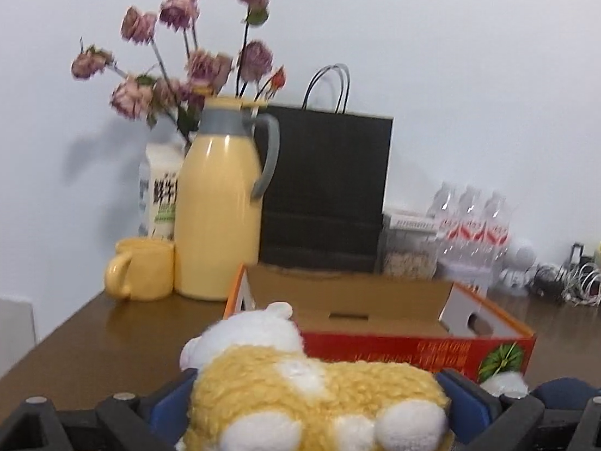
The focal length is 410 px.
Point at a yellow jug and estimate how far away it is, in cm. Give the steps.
Pixel: (222, 181)
Endpoints: (177, 190), (261, 207)
Span in the image = √((261 - 177)² + (207 - 190)²) = 86 px
Physical span ≈ 13.3 cm
Depth = focal length × physical span / span in the image = 410 × 13.3 / 86 = 63.4 cm
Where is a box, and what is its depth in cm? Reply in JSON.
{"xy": [479, 341], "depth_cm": 38.9}
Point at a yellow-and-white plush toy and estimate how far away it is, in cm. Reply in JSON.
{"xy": [274, 415], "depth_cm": 10.8}
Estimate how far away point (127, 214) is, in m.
0.82
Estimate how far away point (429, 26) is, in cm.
76.9
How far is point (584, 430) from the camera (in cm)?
7.3
